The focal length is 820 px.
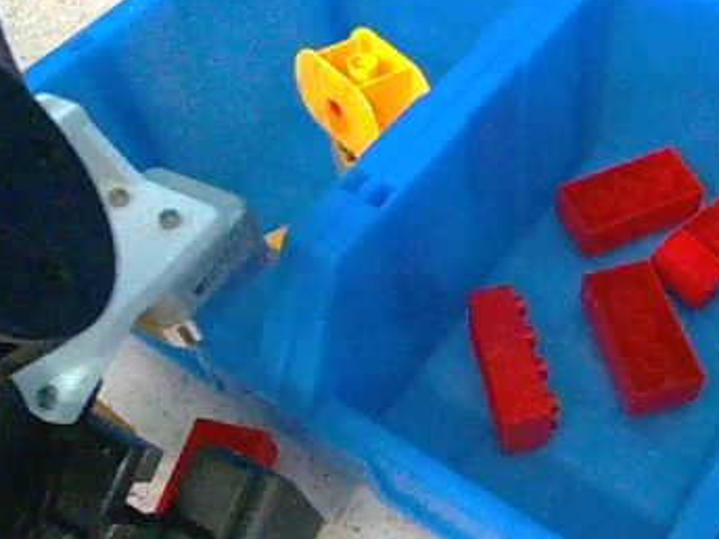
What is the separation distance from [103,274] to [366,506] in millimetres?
209

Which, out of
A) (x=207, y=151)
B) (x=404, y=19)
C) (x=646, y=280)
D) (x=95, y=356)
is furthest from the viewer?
(x=404, y=19)

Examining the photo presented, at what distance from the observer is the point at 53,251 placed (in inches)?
5.81

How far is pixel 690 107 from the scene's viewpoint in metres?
0.367

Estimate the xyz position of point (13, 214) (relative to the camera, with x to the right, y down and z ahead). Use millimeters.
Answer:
(-55, -9, 143)

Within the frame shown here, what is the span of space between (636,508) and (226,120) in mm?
273

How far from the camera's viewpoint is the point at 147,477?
0.714ft

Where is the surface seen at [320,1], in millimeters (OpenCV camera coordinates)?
(-19, -141, 448)

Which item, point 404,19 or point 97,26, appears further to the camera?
point 404,19

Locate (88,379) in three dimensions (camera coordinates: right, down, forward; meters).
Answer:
(-0.063, 0.026, 0.204)

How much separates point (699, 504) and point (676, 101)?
22.1 centimetres

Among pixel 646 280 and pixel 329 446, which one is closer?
pixel 329 446

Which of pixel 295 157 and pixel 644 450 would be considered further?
pixel 295 157

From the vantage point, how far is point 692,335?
1.159 ft

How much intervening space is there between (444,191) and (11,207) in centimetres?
18.8

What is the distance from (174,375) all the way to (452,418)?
0.130 metres

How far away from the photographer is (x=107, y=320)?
0.206 meters

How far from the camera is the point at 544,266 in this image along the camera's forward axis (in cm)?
38.7

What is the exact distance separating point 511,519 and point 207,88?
25.5 centimetres

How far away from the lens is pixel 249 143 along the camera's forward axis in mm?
452

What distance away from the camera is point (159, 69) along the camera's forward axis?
386 millimetres

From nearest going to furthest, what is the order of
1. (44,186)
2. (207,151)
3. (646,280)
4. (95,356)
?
(44,186)
(95,356)
(646,280)
(207,151)

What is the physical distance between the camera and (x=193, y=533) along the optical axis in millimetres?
220
